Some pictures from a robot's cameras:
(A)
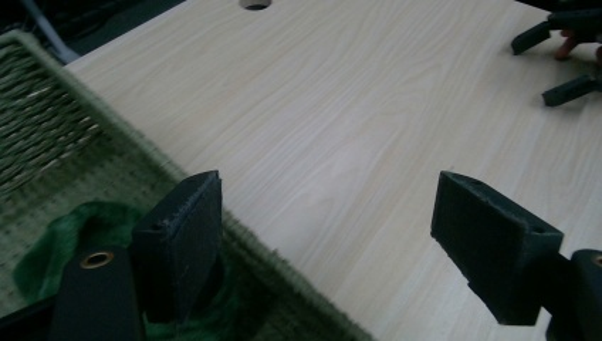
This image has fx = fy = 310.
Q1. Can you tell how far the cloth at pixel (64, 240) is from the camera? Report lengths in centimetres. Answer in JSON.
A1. {"value_cm": 19.7}

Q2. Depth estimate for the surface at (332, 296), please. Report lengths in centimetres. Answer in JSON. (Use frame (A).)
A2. {"value_cm": 23.5}

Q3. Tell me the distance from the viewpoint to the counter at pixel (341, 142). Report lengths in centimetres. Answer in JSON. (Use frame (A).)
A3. {"value_cm": 31.5}

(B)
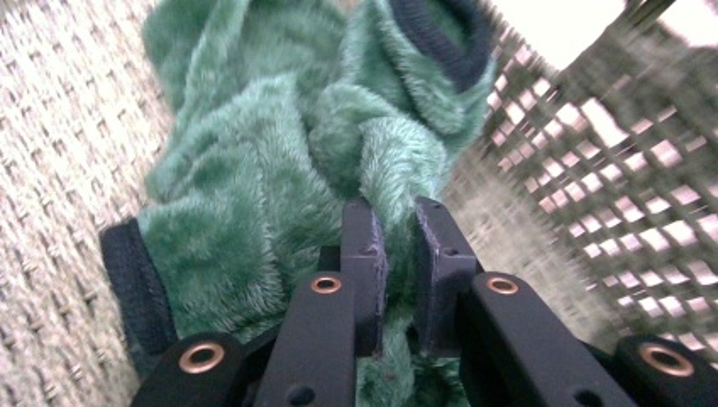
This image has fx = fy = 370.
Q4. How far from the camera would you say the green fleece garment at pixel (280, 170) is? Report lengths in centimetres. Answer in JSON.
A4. {"value_cm": 11.9}

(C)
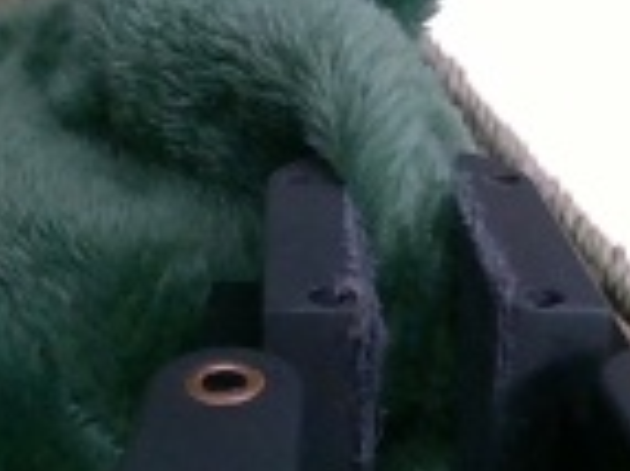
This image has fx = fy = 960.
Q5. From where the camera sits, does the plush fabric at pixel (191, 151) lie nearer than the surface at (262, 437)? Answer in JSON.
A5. {"value": false}

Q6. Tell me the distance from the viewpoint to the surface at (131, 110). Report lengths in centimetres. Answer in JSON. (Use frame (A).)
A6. {"value_cm": 33.8}

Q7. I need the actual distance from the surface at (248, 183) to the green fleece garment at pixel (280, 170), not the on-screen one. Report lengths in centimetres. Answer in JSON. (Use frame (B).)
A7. {"value_cm": 1.1}

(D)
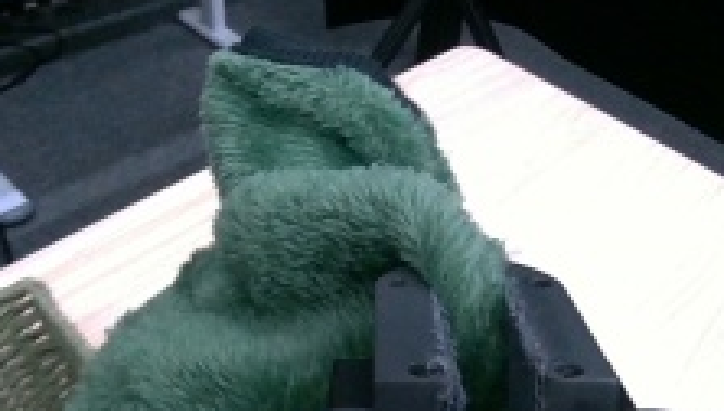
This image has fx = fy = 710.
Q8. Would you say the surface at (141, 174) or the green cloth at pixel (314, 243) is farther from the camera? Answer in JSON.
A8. {"value": "surface at (141, 174)"}

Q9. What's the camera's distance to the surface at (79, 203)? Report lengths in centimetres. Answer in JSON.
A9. {"value_cm": 153.2}

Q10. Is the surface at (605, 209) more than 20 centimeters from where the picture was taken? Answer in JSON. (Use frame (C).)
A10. {"value": true}

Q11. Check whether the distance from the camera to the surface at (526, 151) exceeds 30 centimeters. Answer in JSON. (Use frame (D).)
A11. {"value": true}

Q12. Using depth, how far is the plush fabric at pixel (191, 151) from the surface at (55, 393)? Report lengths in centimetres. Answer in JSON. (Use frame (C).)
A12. {"value_cm": 3.4}

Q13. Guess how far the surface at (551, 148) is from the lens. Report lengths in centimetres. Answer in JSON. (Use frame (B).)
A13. {"value_cm": 15.3}

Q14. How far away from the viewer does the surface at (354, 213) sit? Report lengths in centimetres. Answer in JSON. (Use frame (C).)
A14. {"value_cm": 9.7}

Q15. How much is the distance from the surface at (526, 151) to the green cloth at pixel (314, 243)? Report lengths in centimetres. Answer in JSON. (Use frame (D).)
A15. {"value_cm": 55.1}

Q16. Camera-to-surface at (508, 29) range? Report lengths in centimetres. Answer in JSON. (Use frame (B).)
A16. {"value_cm": 13.9}

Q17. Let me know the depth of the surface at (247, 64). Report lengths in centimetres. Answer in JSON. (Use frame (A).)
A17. {"value_cm": 38.2}

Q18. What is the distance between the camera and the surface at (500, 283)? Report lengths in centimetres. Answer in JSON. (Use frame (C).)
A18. {"value_cm": 8.1}

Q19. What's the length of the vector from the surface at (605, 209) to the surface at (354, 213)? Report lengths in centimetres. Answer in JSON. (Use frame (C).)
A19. {"value_cm": 26.2}

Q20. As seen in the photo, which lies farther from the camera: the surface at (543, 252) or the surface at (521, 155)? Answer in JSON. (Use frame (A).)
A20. {"value": "surface at (521, 155)"}

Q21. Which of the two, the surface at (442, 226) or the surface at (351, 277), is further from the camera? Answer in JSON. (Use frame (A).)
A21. {"value": "surface at (351, 277)"}

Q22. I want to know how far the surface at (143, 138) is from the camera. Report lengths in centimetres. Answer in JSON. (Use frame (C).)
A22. {"value_cm": 12.6}

